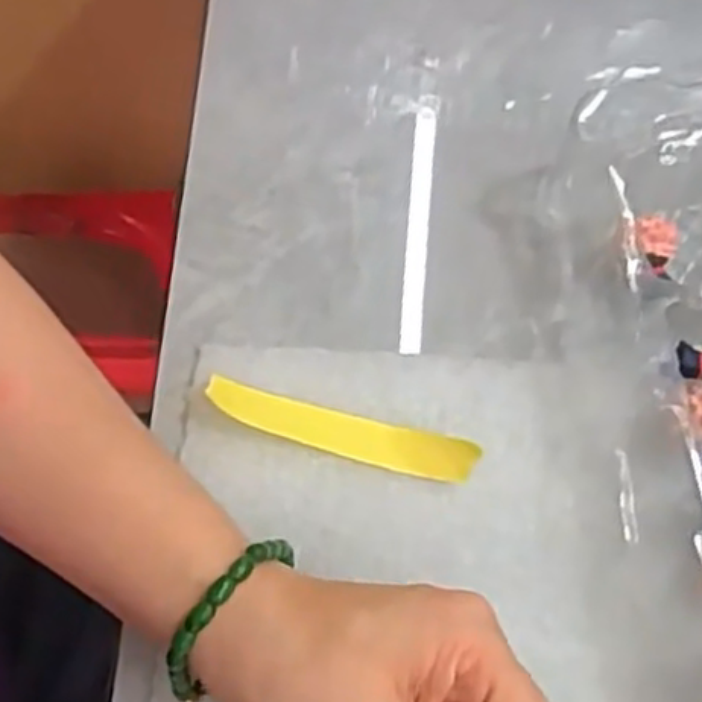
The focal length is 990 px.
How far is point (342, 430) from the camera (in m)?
0.328
